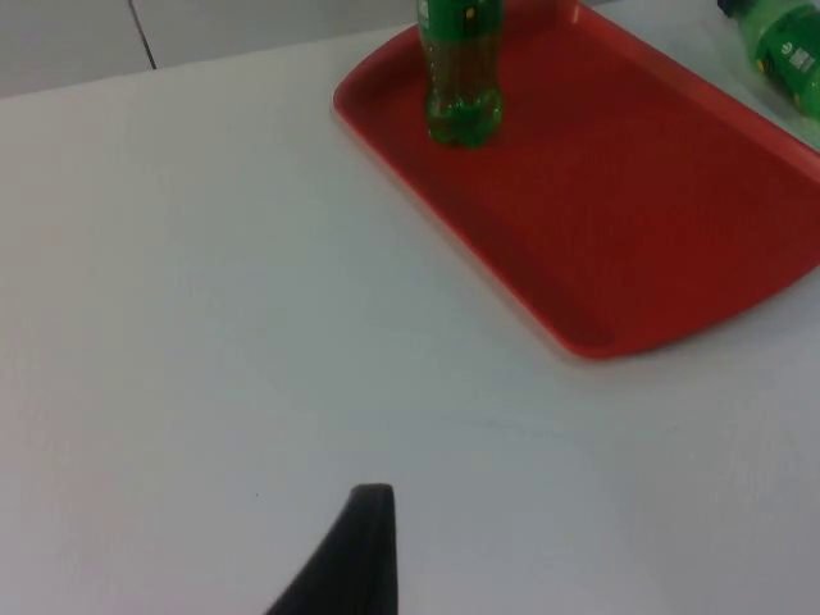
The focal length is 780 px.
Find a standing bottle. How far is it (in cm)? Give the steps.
Pixel: (461, 77)
Edge pixels: (427, 73), (497, 73)
Size in the image = 497 - 427 = 70 px
Real size ≈ 5.2 cm
Distance = focal length * real size / size in the image = 780 * 5.2 / 70 = 57.9 cm
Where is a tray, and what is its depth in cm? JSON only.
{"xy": [641, 231], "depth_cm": 54.8}
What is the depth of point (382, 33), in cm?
73.3
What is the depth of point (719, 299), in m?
0.50
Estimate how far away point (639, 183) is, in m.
0.58
